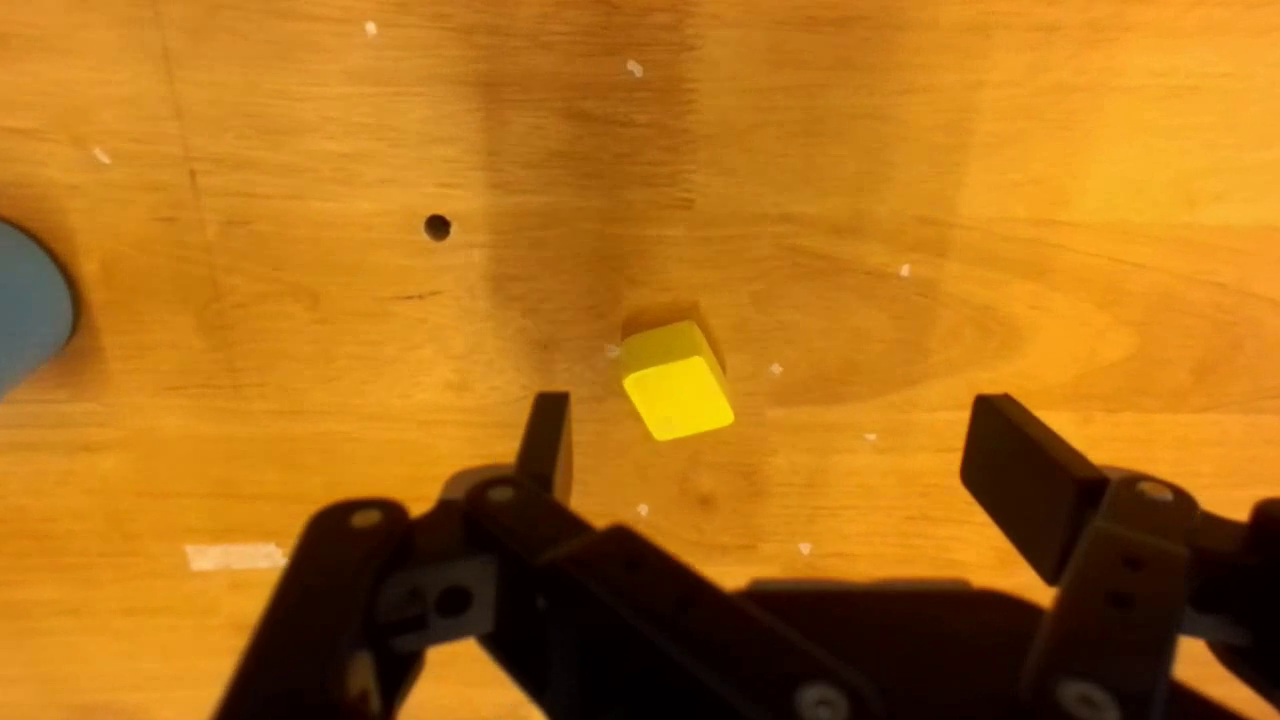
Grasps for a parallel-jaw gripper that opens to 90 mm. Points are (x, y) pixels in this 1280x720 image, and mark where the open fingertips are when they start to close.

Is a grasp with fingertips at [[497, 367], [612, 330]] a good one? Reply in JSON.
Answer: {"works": false, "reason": "finger_hits_object"}

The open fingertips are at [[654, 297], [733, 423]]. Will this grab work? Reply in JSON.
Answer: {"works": true}

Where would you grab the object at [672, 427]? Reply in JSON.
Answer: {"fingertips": [[606, 394], [742, 346]]}

